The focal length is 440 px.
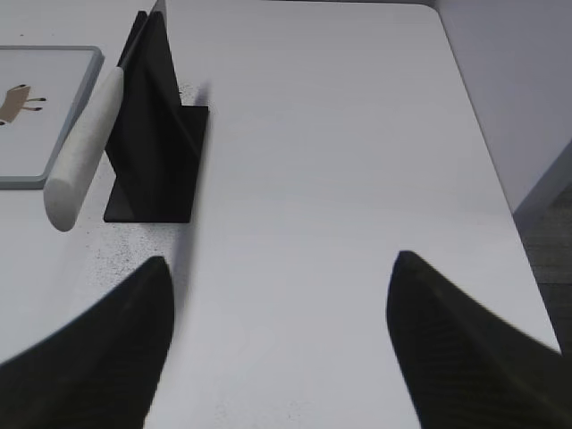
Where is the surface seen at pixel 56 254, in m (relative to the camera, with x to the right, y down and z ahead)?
(-0.199, 0.049, 0.381)

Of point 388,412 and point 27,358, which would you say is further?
point 388,412

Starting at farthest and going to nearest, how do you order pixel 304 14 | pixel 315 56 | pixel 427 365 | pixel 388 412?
1. pixel 304 14
2. pixel 315 56
3. pixel 388 412
4. pixel 427 365

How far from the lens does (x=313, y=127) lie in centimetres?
47.7

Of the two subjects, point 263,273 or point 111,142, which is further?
point 263,273

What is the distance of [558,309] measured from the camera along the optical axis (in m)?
1.085

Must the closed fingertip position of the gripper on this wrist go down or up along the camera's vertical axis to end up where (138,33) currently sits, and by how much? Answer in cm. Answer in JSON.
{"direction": "up", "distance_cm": 15.9}

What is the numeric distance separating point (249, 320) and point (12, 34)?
49.6cm

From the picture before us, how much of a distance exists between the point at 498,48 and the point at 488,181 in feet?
0.458

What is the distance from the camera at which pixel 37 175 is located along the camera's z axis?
425 millimetres

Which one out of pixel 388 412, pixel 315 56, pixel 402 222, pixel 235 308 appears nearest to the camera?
pixel 388 412

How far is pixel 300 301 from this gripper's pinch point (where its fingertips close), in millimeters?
245

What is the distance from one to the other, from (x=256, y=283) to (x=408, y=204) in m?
0.164

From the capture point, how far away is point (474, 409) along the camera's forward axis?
2.87 inches

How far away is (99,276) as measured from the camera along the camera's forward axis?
369mm

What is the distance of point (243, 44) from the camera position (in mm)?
565

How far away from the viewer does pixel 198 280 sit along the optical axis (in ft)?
1.209

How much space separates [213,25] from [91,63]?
0.533 ft

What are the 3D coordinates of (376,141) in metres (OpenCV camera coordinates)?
(0.094, -0.060, 0.466)

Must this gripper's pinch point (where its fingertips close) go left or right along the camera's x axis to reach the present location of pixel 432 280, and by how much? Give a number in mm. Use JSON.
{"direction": "right", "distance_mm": 34}

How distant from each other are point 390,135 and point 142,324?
0.413 meters

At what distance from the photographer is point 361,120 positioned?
1.592ft

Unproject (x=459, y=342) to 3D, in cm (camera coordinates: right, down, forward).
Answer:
(3.1, 2.6, 7.9)

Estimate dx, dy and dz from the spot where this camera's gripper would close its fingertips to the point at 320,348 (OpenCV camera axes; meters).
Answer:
(0.026, 0.090, 0.216)

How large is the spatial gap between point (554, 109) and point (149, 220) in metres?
0.356

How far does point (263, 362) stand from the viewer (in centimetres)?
33.0

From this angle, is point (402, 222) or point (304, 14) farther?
point (304, 14)
